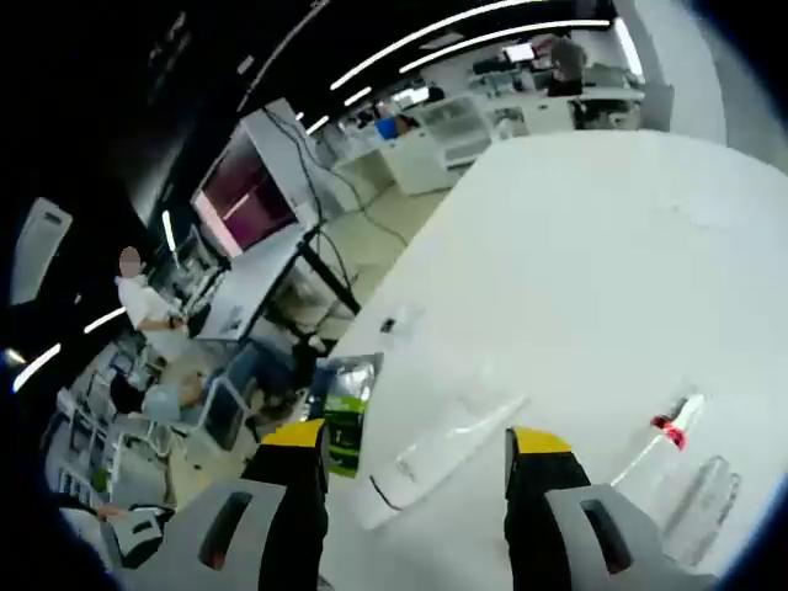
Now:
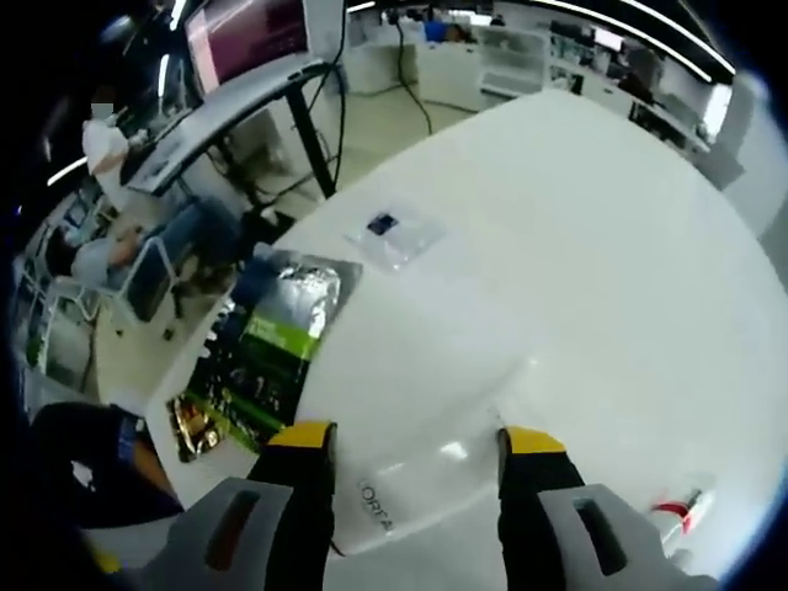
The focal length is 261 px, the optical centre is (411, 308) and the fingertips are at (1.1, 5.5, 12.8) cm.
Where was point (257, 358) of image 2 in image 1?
[334, 421]
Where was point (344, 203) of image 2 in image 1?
[368, 313]
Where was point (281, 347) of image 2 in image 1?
[346, 410]
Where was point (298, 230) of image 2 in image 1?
[341, 344]
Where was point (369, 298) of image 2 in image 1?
[391, 369]
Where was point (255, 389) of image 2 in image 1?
[336, 438]
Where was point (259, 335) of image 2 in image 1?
[332, 409]
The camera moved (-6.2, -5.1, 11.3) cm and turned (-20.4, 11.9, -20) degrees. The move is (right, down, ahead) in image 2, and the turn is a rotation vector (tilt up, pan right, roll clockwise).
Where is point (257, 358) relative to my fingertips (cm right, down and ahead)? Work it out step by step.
In image 1: (334, 421)
Lens distortion: too large to triangulate
Depth by eye ≈ 16.6 cm
Right of the camera ≈ -11.3 cm
Down from the camera ≈ 3.7 cm
From the fingertips = (right, down, depth) − fingertips = (-11.3, 3.7, 16.6) − (1.1, 5.5, 12.8) = (-12.4, -1.8, 3.8) cm
Would the fingertips close on that exact spot? no
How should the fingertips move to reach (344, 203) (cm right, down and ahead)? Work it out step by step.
In image 1: (368, 313)
Lens distortion: too large to triangulate
Depth by eye ≈ 23.9 cm
Right of the camera ≈ -6.7 cm
Down from the camera ≈ -10.5 cm
From the fingertips = (right, down, depth) − fingertips = (-6.7, -10.5, 23.9) − (1.1, 5.5, 12.8) = (-7.8, -16.0, 11.1) cm
Would the fingertips close on that exact spot? no
